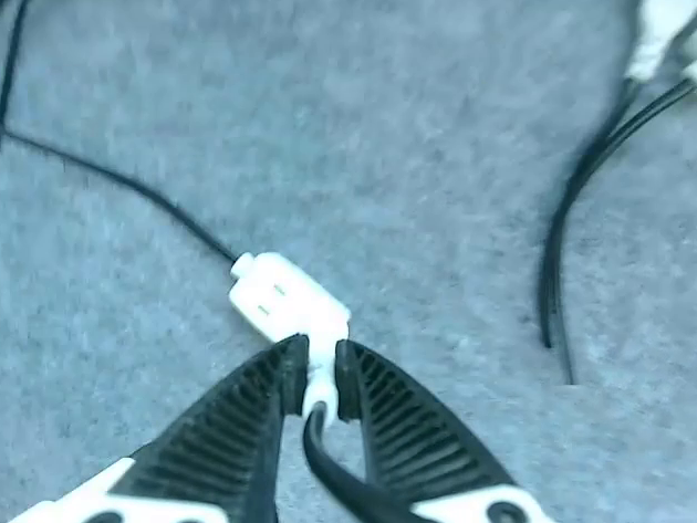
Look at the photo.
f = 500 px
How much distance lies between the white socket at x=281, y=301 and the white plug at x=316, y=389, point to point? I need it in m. 0.103 m
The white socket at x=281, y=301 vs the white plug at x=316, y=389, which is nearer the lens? the white plug
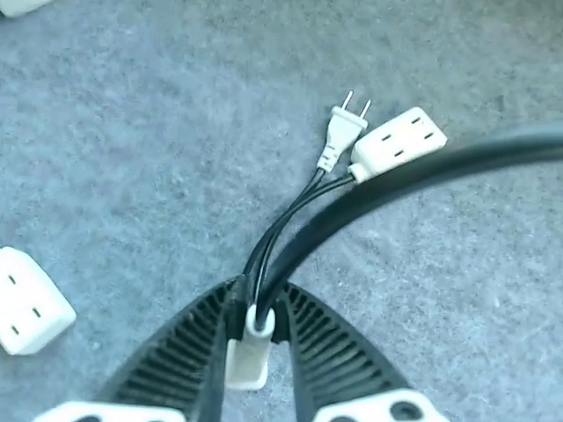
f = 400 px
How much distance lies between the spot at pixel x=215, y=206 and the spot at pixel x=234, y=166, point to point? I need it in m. 0.027 m
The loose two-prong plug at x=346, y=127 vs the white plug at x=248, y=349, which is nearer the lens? the white plug
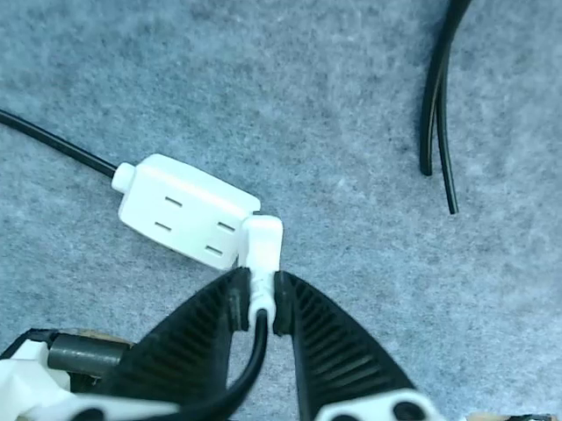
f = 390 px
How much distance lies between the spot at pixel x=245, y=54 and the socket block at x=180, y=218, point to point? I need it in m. 0.066 m
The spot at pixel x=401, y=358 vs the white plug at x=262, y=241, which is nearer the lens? the white plug at x=262, y=241
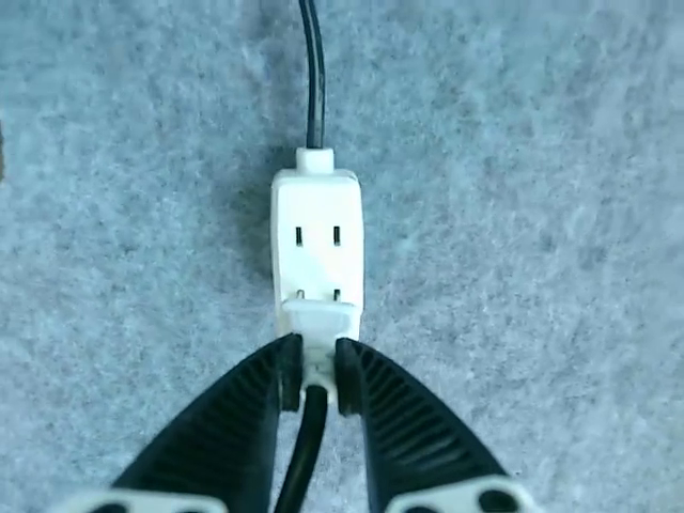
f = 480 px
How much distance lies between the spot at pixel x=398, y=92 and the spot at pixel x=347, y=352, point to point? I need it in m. 0.089 m
